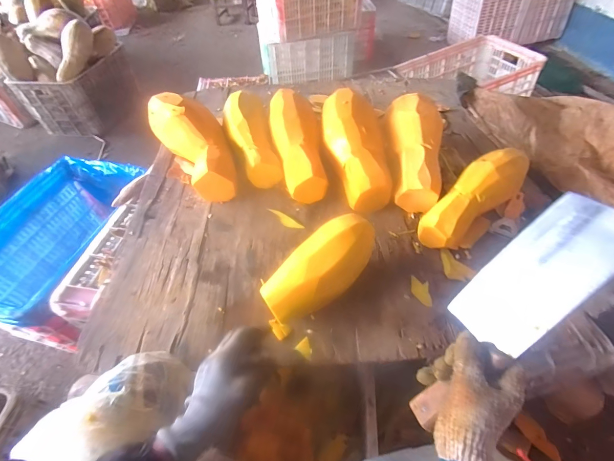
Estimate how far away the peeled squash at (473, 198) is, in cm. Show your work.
Opposite edges: (421, 244), (522, 151)
Physical span ≈ 29.8 cm
Span in the image = √((522 − 421)² + (244 − 151)²) = 137 px
Focal length ≈ 310 px
Depth = focal length × physical span ÷ span in the image = 310 × 29.8 ÷ 137 = 67.4 cm
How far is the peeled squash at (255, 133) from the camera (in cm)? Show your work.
Opposite edges: (236, 91), (266, 189)
Physical span ≈ 26.7 cm
Span in the image = √((266 − 236)² + (189 − 91)²) = 102 px
Depth = focal length × physical span ÷ span in the image = 310 × 26.7 ÷ 102 = 81.1 cm
